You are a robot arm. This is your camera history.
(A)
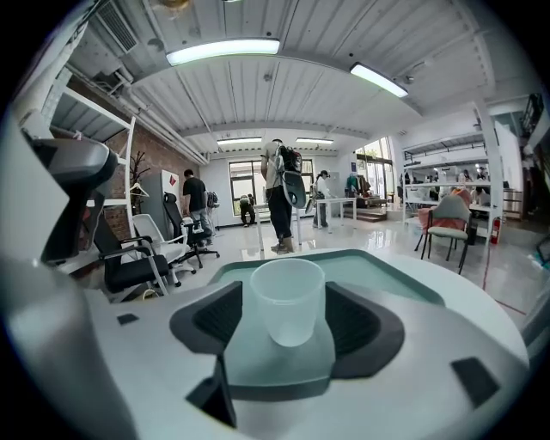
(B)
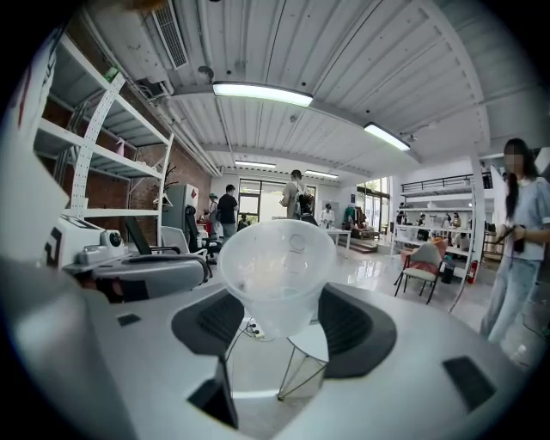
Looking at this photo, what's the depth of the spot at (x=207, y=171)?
About 4.26 m.
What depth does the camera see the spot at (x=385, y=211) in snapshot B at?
About 4.79 m.
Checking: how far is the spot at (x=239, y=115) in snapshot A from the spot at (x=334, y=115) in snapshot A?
About 2.32 m.
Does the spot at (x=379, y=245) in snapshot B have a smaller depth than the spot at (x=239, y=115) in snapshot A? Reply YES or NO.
NO.
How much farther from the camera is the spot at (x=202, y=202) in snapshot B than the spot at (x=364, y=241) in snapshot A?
1.96 m.
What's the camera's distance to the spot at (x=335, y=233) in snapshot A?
About 2.78 m.
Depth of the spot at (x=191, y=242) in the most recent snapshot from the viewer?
About 1.89 m.
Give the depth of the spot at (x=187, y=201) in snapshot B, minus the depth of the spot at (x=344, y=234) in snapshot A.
-0.64 m.
